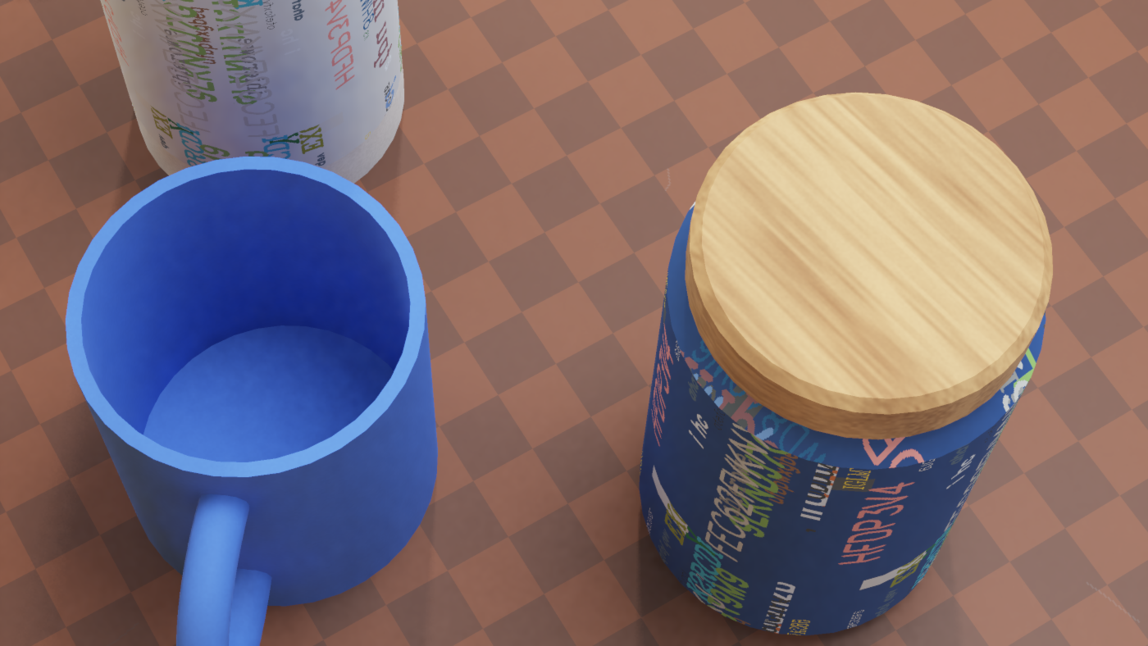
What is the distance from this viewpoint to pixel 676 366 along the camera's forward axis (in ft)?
1.286

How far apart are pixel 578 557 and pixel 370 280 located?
7.8cm

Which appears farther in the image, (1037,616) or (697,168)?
(697,168)

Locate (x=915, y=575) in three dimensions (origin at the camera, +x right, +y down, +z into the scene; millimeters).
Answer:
(73, 54, 453)

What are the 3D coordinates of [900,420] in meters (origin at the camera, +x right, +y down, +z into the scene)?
(0.056, 0.017, 0.364)

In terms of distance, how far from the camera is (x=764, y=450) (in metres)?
0.381

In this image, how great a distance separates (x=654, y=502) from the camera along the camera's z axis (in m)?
0.454

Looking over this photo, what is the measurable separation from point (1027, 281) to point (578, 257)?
159 mm

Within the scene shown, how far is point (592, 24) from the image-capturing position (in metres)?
0.538

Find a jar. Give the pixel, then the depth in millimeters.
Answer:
(837, 357), 363 millimeters

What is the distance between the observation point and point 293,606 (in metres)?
0.468

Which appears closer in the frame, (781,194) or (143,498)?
(781,194)

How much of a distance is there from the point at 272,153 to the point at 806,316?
167mm

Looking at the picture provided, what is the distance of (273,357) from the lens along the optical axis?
0.490 meters

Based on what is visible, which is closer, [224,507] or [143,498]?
[224,507]

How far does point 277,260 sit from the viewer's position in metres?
0.464

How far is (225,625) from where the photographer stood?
40.2 centimetres

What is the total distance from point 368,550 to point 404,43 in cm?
14.2
